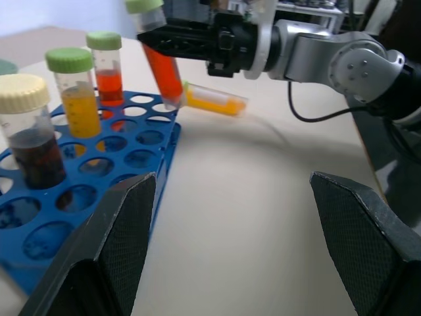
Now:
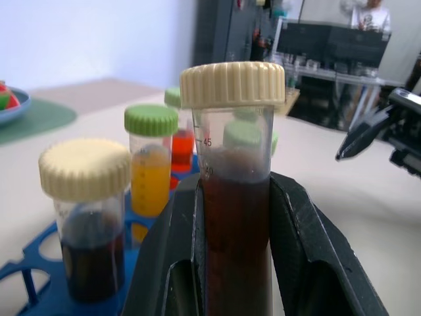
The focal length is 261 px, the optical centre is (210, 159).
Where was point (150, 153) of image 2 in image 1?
[73, 87]
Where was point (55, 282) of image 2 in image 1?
[14, 180]
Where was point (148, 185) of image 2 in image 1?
[78, 113]
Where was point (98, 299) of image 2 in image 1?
[46, 186]
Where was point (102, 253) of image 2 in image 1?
[40, 153]
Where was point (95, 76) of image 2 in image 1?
[32, 24]
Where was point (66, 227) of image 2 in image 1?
[9, 136]
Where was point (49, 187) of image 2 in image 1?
out of view
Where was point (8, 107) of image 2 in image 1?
out of view
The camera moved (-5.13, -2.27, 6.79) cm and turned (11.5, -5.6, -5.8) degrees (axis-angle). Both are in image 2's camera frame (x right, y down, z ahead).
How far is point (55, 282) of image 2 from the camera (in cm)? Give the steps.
In image 1: (14, 180)
Lens distortion: small
Corrected for the turn = (14, 180) rotated by (-11.5, 5.6, 5.8) degrees = (43, 213)
Parallax in y = 213 - 282 = -69 px
Pixels from centre = 213 - 159 = 54 px
Depth = (focal length * move down - pixels from centre * move ahead) / parallax = (261 * (-2.27) - 54 * 6.79) / (-69) = (-592.47 - 366.66) / (-69) = -959.13 / (-69) = 13.9 cm
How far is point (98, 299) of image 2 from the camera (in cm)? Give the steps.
In image 1: (46, 186)
Lens distortion: small
Corrected for the turn = (46, 186) rotated by (-11.5, 5.6, 5.8) degrees = (70, 222)
Parallax in y = 222 - 299 = -77 px
Pixels from centre = 222 - 159 = 63 px
Depth = (focal length * move down - pixels from centre * move ahead) / parallax = (261 * (-2.27) - 63 * 6.79) / (-77) = (-592.47 - 427.77) / (-77) = -1020.24 / (-77) = 13.2 cm
